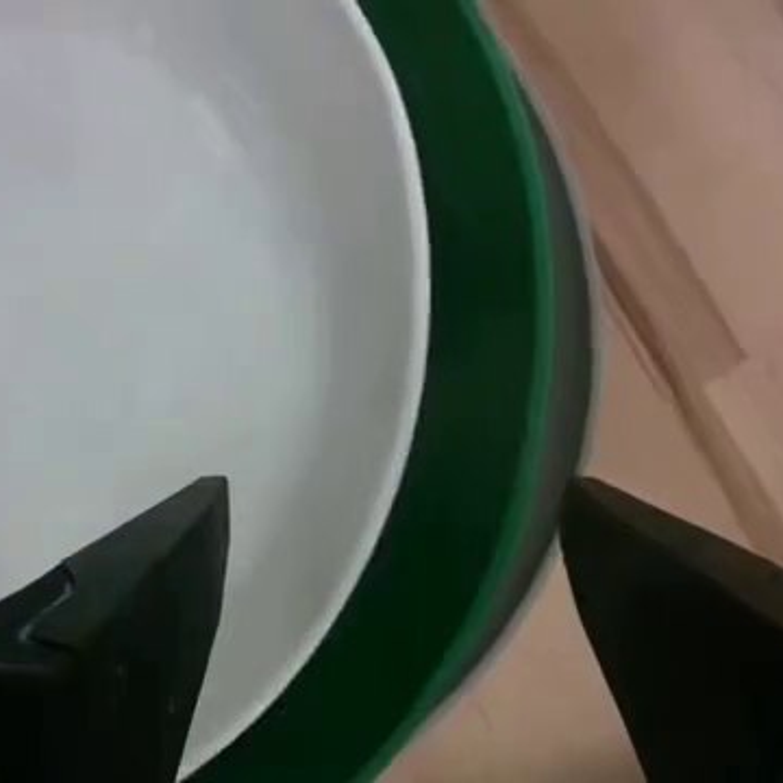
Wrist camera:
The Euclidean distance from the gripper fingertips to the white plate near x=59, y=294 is 0.13 m.
